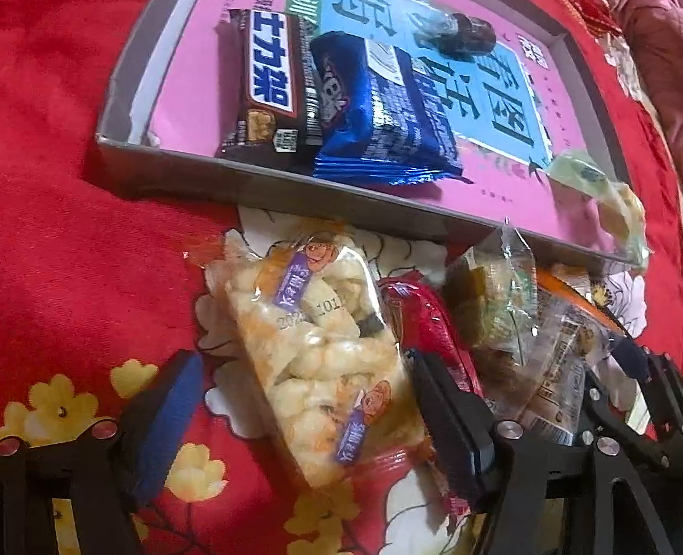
Input: If you measured from the camera, would the spot at (420, 495) or the spot at (313, 451) be closer?
Output: The spot at (313, 451)
Input: How far off is the spot at (102, 117) from whoever took this picture?
Output: 8.0 centimetres
Input: What is the distance between the camera and the spot at (339, 434)?
Output: 10.1 centimetres
